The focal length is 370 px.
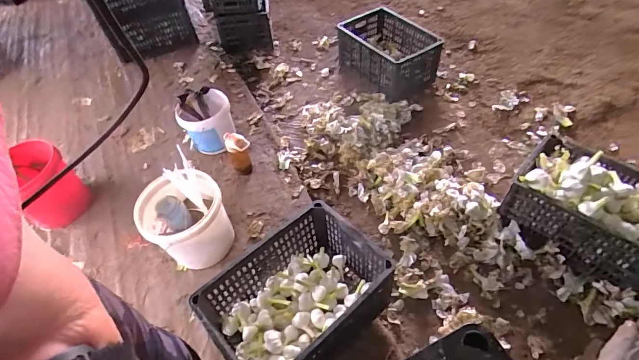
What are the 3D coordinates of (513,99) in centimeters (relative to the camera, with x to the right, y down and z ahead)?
(83.9, -34.9, 160.5)

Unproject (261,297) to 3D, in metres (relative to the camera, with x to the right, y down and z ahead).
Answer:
(-0.158, 0.321, 1.020)

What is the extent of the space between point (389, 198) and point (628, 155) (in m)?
0.90

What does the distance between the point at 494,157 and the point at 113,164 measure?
1530 millimetres

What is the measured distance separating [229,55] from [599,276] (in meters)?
1.74

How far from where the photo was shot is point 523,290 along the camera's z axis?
113.8 cm

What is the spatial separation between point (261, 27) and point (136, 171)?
0.87 m

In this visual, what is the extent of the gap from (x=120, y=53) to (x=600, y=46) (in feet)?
7.25

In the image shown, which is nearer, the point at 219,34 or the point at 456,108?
the point at 456,108

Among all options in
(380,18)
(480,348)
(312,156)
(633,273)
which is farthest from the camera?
(380,18)

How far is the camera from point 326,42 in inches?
75.09

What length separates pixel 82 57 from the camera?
1.91 m

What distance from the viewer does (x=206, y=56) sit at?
1.77 m

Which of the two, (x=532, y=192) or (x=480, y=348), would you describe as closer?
(x=480, y=348)

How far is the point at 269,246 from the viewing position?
999 millimetres

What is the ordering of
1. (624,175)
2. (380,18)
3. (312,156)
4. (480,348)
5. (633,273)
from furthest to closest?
(380,18) > (312,156) > (624,175) > (633,273) > (480,348)

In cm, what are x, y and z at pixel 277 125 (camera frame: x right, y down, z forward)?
(-18.5, -24.1, 164.7)

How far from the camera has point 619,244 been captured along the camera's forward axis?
1.01m

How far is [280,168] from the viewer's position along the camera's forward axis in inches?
56.55

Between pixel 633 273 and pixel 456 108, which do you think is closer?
pixel 633 273

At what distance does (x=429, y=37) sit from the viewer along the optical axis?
62.69 inches

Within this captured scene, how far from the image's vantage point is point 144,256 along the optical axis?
4.083 ft

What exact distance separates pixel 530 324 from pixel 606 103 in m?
1.05
